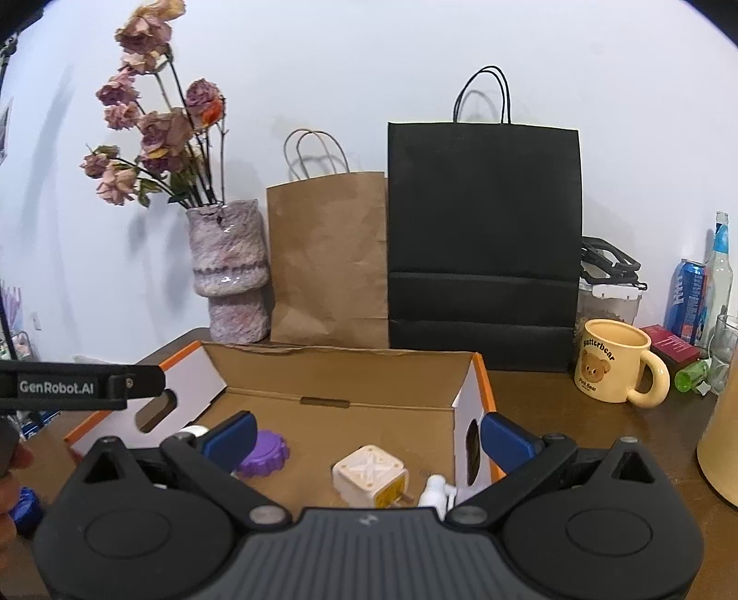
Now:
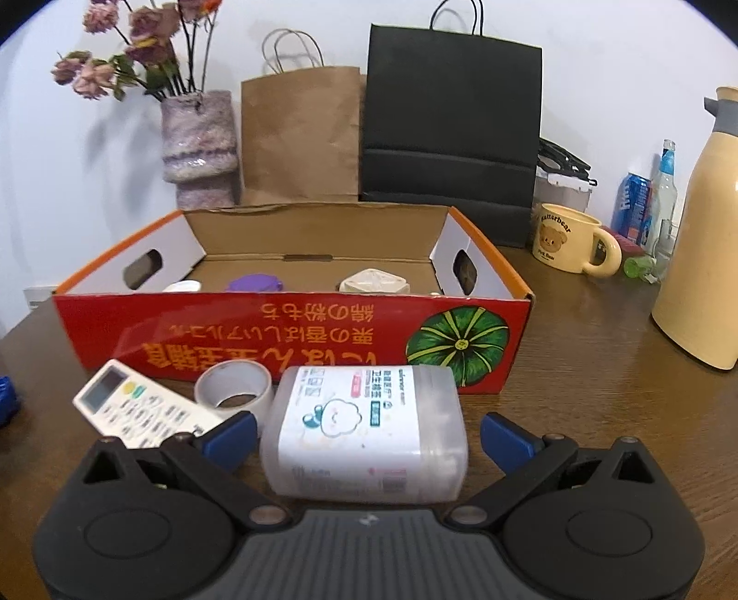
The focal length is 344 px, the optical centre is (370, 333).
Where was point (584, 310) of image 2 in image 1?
hidden
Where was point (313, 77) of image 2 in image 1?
[336, 186]
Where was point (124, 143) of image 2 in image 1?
[162, 240]
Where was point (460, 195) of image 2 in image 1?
[493, 319]
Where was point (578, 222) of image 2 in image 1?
[623, 348]
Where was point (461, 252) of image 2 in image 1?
[474, 422]
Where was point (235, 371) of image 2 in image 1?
hidden
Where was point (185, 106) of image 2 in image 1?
[207, 220]
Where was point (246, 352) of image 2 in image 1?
hidden
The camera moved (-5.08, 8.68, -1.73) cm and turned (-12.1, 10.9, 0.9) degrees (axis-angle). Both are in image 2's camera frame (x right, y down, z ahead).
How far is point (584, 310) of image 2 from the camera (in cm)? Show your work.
Match in image 1: hidden, so can't triangulate
Depth ≈ 32.1 cm
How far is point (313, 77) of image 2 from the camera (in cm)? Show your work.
Match in image 1: (336, 186)
Lens distortion: too large to triangulate
Depth ≈ 41.3 cm
